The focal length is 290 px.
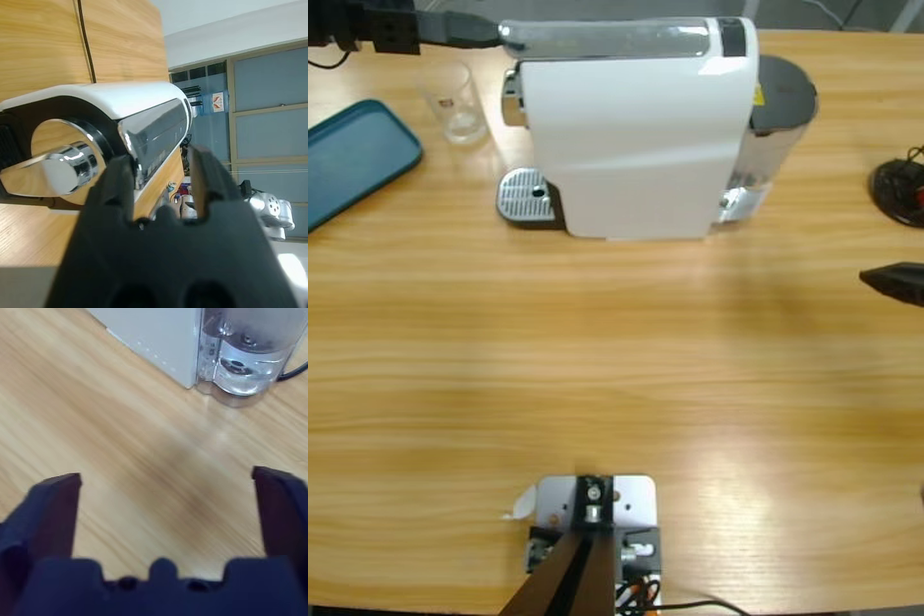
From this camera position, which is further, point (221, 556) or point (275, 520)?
point (221, 556)

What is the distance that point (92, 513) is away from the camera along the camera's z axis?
0.960 feet

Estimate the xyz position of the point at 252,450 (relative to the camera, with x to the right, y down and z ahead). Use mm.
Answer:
(101, -12, 299)

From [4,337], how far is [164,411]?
217mm

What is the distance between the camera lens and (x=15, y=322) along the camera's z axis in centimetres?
37.4

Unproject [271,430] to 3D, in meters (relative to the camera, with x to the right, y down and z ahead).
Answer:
(0.121, -0.032, 0.304)

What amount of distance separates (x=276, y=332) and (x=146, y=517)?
189 mm

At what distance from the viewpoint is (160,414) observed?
320 mm

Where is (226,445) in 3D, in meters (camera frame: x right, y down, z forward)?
(0.075, -0.017, 0.303)

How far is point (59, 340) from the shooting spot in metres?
0.360

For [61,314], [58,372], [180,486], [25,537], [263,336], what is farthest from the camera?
[61,314]

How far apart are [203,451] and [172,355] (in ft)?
0.318

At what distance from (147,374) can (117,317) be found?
6.2 centimetres

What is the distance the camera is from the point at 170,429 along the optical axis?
313 millimetres

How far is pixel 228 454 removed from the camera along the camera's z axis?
0.983 ft

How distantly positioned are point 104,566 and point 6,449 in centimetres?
16.6

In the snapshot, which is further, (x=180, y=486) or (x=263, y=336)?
(x=180, y=486)

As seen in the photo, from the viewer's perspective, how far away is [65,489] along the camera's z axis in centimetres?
10.8

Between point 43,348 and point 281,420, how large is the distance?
0.281 m

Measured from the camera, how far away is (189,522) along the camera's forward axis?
0.281 metres

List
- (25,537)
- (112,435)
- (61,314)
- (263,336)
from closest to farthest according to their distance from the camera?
(25,537), (263,336), (112,435), (61,314)

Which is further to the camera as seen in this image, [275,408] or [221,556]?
[275,408]

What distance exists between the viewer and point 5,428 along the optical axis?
1.084 feet
